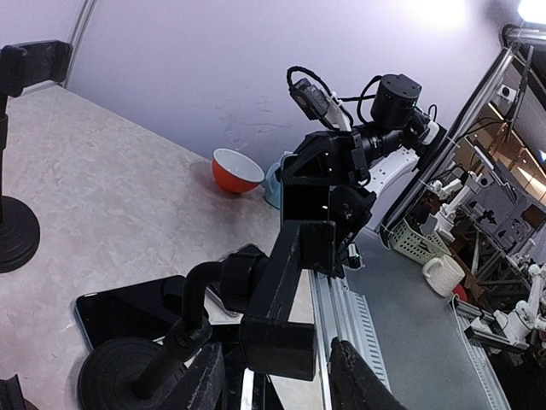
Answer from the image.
Of point [475, 225] and point [409, 358], which lies nearer to the camera? point [409, 358]
Estimate the distance between the camera and point [126, 47]. 24.5 inches
I need to know which of point [278, 383] and point [357, 73] is farther from the camera. point [357, 73]
depth of point [525, 211] 108.1 inches
What's the distance to point [440, 234] from the camera position? 50.5 inches
